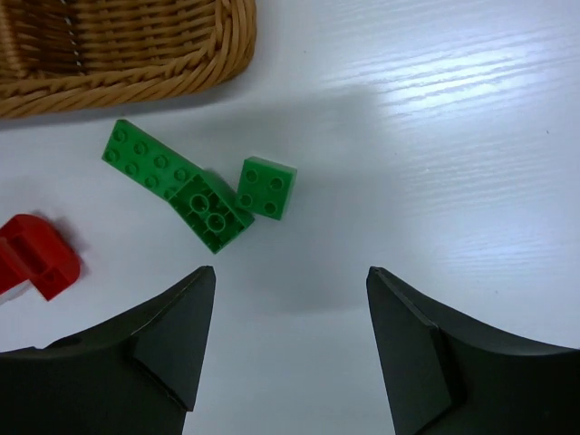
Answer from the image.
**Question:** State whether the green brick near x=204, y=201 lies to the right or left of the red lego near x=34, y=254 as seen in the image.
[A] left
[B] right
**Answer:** [B]

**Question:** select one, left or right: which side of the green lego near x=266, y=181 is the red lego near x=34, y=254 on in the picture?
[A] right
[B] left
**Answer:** [B]

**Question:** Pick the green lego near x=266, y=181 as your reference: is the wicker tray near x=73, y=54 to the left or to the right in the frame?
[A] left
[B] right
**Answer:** [A]

